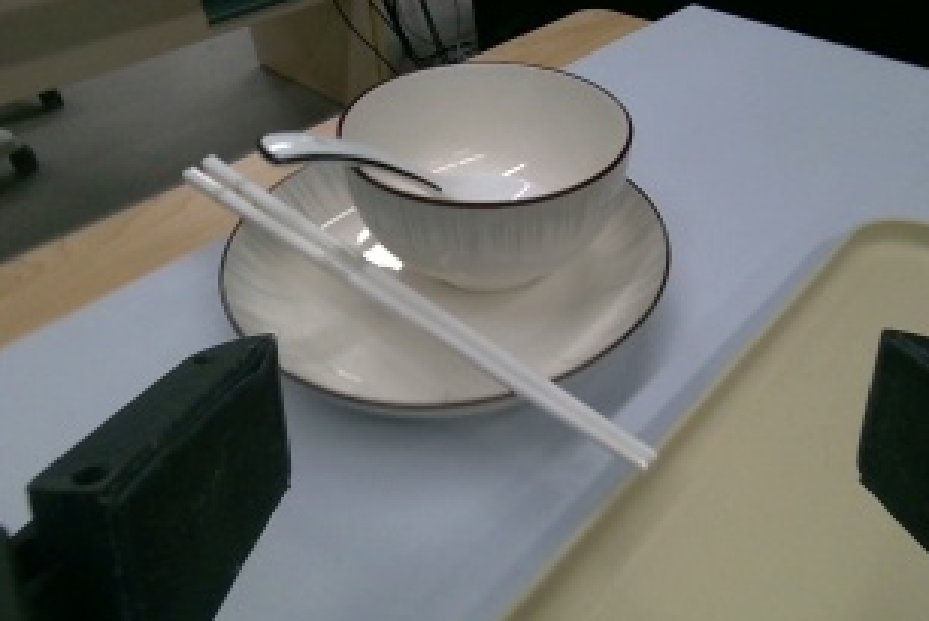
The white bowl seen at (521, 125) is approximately 0.096 metres in width.
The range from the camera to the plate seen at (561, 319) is 0.266 metres.
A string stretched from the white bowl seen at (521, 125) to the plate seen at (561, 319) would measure 0.092 metres.
